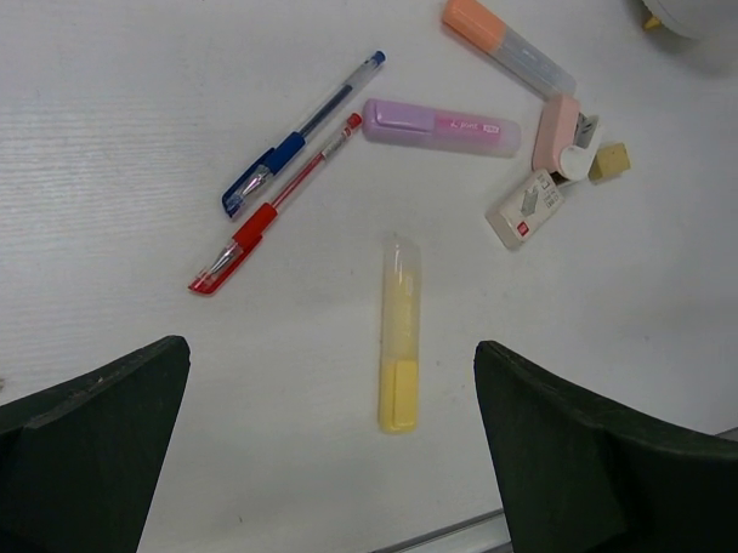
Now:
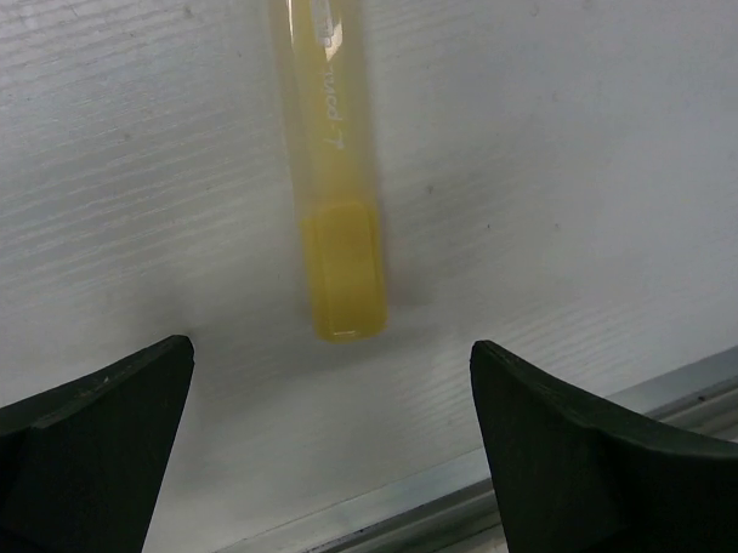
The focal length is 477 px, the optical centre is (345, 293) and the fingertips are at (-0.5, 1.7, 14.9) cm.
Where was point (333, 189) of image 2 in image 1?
[403, 354]
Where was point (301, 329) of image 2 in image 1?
[372, 425]
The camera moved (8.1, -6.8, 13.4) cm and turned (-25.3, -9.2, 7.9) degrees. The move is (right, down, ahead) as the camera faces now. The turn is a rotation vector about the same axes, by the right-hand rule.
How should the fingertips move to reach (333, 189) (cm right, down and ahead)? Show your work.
Same point in image 1: (403, 354)
Lens distortion: small
Corrected for the turn = (403, 354) rotated by (25.3, 9.2, -7.9) degrees = (482, 121)
Disparity in x = 482 - 333 = 149 px
Pixels from centre = 482 - 345 = 137 px
Depth = (focal length × move right - pixels from centre × move ahead) / disparity = (477 × 8.1 - 137 × 13.4) / 149 = (3863.7 - 1835.8) / 149 = 2027.9 / 149 = 13.6 cm
Right of the camera = (x - centre x) × depth / focal length = (333 - 345) × 13.6 / 477 = -0.3 cm
Down from the camera = (y - centre y) × depth / focal length = (189 - 293) × 13.6 / 477 = -3.0 cm
Offset = (right, down, depth) - fingertips = (-0.3, -3.0, 13.6) - (-0.5, 1.7, 14.9) = (0.2, -4.7, -1.3) cm
Is that point where the fingertips would close? no
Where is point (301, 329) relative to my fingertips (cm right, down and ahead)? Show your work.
Same point in image 1: (372, 425)
Lens distortion: small
Corrected for the turn = (372, 425) rotated by (25.3, 9.2, -7.9) degrees = (453, 201)
Disparity in x = 453 - 301 = 152 px
Pixels from centre = 453 - 345 = 108 px
Depth = (focal length × move right - pixels from centre × move ahead) / disparity = (477 × 8.1 - 108 × 13.4) / 152 = (3863.7 - 1447.2) / 152 = 2416.5 / 152 = 15.9 cm
Right of the camera = (x - centre x) × depth / focal length = (301 - 345) × 15.9 / 477 = -1.5 cm
Down from the camera = (y - centre y) × depth / focal length = (329 - 293) × 15.9 / 477 = 1.2 cm
Offset = (right, down, depth) - fingertips = (-1.5, 1.2, 15.9) - (-0.5, 1.7, 14.9) = (-1.0, -0.5, 1.0) cm
Is that point where the fingertips would close? maybe
